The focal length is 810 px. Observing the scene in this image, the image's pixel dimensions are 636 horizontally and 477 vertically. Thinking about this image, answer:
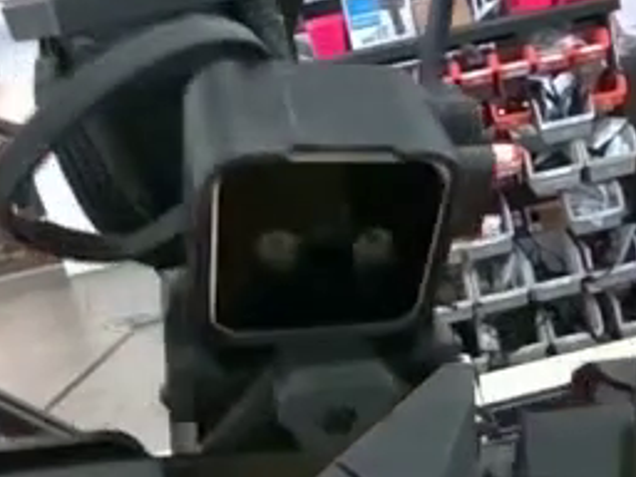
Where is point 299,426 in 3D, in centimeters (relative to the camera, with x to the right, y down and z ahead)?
(-0.3, 3.7, 16.3)

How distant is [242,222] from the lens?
0.503 feet

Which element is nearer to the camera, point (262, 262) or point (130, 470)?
point (130, 470)

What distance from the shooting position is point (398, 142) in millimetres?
150

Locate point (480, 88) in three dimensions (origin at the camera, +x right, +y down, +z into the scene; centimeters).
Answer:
(43.1, -39.7, 208.9)

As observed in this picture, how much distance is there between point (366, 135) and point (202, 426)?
6.8cm

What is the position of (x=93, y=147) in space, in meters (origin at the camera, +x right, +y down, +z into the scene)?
(-0.051, -0.021, 0.203)

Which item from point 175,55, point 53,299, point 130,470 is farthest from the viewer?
point 53,299

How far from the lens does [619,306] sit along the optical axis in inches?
84.66

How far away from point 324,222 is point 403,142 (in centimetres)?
2.2

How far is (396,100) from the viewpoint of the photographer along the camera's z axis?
162mm

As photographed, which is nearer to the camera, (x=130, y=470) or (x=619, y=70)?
(x=130, y=470)

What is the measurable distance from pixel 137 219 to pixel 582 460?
0.12 m

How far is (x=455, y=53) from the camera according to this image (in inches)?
82.62

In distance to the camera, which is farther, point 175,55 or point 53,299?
point 53,299

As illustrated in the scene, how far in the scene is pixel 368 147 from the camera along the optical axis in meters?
0.15

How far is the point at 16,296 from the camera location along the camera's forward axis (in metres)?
5.79

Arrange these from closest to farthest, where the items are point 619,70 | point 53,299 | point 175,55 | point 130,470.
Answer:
1. point 130,470
2. point 175,55
3. point 619,70
4. point 53,299

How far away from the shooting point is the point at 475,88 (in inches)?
82.30

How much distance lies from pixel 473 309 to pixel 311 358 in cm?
197.1

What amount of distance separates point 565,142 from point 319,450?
2017 millimetres

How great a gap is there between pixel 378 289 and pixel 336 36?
2060mm

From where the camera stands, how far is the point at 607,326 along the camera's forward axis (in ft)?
7.03
